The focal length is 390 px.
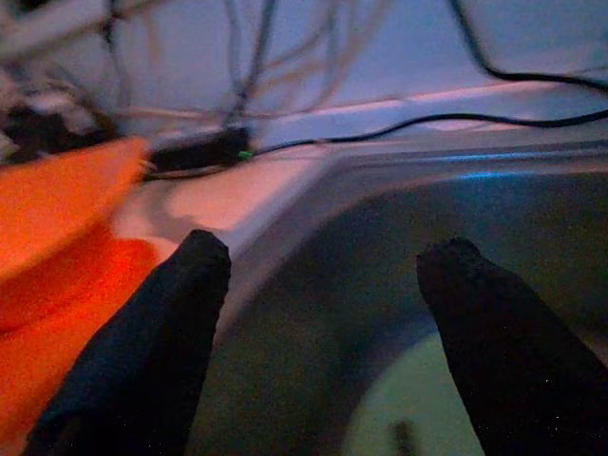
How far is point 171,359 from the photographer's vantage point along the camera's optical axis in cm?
6.5

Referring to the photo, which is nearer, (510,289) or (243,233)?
(510,289)

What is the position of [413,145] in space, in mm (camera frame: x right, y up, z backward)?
(104, 71, -354)

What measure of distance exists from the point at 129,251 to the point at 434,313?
22.3 cm

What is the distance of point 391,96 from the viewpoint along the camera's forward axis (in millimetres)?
393

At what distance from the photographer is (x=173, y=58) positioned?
48.3 centimetres

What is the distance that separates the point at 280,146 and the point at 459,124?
19.8 cm

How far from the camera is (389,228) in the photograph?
1.029 feet

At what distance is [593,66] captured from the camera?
0.960 feet

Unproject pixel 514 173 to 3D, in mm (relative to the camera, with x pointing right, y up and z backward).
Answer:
(158, 36, -282)

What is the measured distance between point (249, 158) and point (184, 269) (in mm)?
387

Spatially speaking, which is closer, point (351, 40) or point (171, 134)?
point (351, 40)

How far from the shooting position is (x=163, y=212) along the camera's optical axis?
38.0cm

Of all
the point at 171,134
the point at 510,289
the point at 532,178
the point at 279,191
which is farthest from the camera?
the point at 171,134

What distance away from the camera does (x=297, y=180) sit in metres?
0.361

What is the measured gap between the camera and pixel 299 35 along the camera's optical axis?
395 mm

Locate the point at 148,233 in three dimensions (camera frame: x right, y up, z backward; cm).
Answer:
(-14.1, -1.1, -34.3)

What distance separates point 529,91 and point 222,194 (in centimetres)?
29.4

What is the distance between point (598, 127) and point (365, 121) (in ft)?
0.666

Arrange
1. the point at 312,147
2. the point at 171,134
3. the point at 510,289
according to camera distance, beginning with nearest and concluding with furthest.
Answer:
the point at 510,289
the point at 312,147
the point at 171,134

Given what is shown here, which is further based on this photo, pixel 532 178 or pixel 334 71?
pixel 334 71

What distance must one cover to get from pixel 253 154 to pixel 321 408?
294 mm

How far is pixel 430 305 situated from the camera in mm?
99
